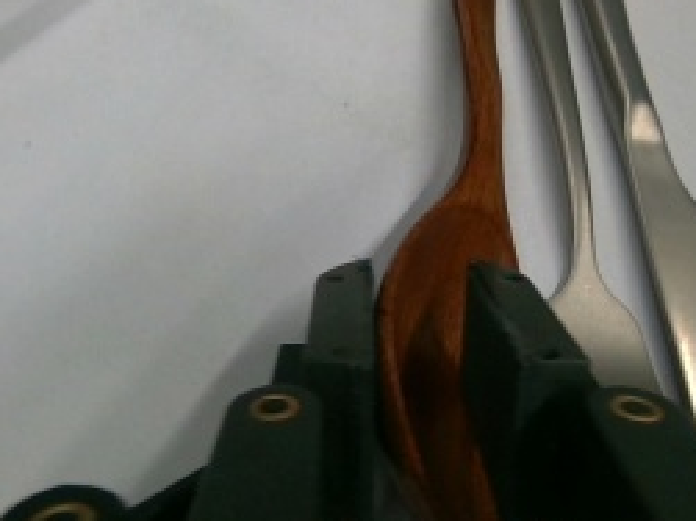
In three-dimensional space, how far apart are the spot at (128, 29) and the spot at (348, 378), in millimetres?
=> 120
Need to know the nearer one: the reddish-brown wooden spoon at pixel (445, 358) or the spot at (128, 29).
=> reddish-brown wooden spoon at pixel (445, 358)
please estimate depth for the steel table knife at pixel (680, 261)
[millimetres]
=> 127
Is the distance from the camera to the steel fork at pixel (580, 225) greater than the distance to the spot at (206, 392)?
=> Yes.
Nearer to camera: the spot at (103, 148), or the spot at (575, 54)?
=> spot at (103, 148)
